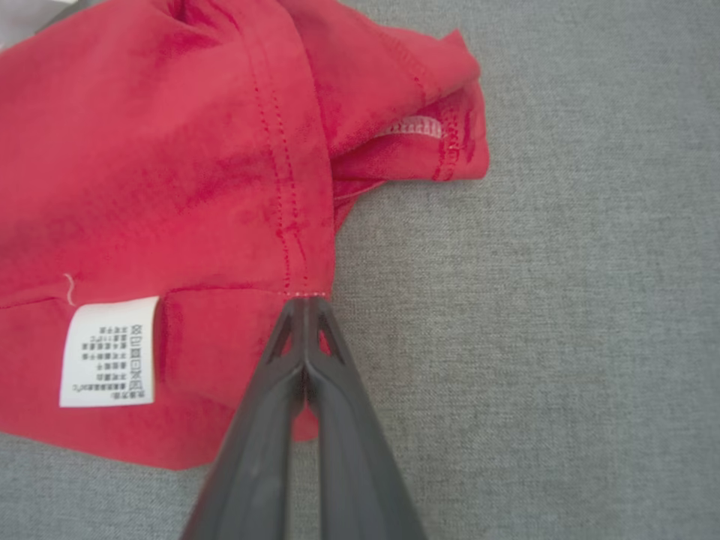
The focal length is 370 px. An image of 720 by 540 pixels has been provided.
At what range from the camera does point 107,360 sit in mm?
97

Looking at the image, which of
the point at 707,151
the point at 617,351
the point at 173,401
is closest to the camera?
the point at 173,401

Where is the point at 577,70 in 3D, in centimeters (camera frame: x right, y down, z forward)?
(8.9, -8.2, 16.5)

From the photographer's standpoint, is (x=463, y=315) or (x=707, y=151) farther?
(x=707, y=151)

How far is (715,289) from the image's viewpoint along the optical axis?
142 mm

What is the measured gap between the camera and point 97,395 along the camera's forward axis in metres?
0.095

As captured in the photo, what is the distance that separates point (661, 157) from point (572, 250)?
56 millimetres

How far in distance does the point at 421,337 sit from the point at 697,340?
9.8 cm

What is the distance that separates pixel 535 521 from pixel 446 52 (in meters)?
0.156

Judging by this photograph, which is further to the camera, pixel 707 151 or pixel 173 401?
pixel 707 151

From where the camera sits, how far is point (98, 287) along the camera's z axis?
0.118 m

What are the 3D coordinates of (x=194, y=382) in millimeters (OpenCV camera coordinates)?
(-51, 35, 107)

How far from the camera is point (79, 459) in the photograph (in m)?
0.118

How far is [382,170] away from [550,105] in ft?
0.265

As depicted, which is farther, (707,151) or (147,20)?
(707,151)

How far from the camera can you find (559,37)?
17.1 cm

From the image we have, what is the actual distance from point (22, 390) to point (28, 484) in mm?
40

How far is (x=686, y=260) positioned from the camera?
144 millimetres

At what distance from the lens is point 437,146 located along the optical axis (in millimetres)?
131

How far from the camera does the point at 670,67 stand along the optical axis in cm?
16.9

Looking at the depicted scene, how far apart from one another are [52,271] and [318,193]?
0.321 ft

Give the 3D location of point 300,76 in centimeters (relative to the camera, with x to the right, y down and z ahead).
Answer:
(-1.9, -6.1, 11.8)

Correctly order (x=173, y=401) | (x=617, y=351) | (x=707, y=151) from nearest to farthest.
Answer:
1. (x=173, y=401)
2. (x=617, y=351)
3. (x=707, y=151)
